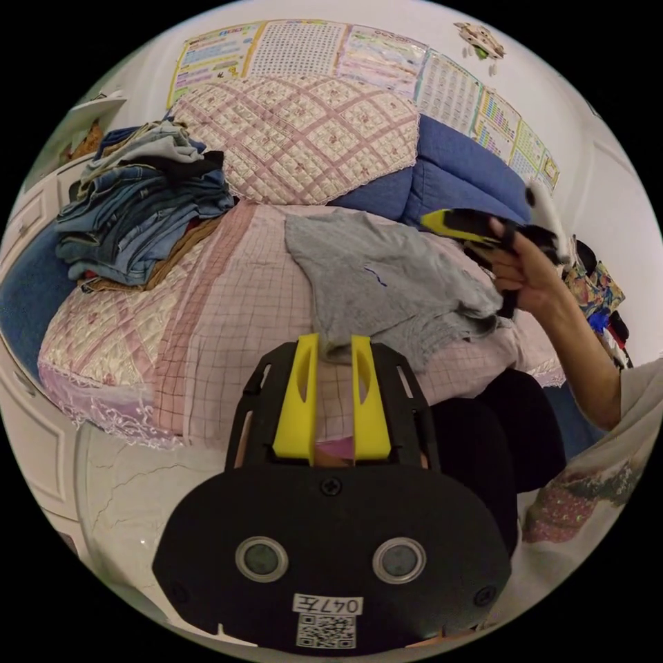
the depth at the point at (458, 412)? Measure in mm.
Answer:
About 348mm
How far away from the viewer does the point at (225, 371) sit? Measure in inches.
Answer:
About 12.9in
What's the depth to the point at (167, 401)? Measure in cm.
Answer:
About 27.4cm
